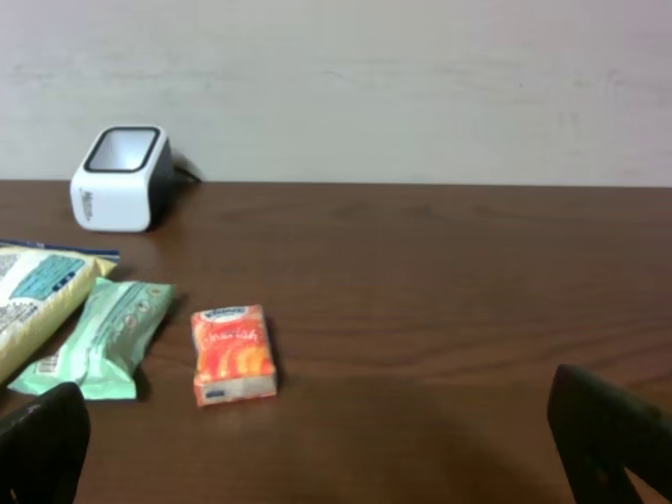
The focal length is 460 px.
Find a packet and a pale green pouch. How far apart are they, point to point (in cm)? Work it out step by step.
Packet: pixel (234, 366), depth ≈ 29.0 cm
Pale green pouch: pixel (101, 354), depth ≈ 29.2 cm
Gap in the image plane ≈ 8.7 cm
Depth gap = 29.2 - 29.0 = 0.2 cm
Total distance = sqrt(gap in the image plane^2 + depth gap^2) = sqrt(8.7^2 + 0.2^2) = 8.7 cm
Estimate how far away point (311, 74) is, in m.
0.545
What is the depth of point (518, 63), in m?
0.522
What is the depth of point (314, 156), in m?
0.596
